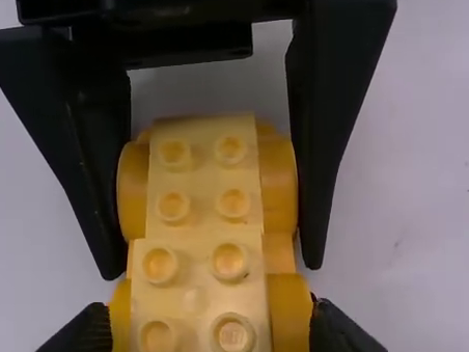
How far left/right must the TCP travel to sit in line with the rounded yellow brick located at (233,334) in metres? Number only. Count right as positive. 0.006
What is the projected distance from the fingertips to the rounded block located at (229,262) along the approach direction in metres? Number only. 0.010
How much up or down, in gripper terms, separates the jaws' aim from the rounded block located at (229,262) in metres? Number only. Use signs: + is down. -0.010
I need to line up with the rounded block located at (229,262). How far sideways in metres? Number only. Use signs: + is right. 0.005
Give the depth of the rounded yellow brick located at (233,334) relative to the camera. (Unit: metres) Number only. 0.093
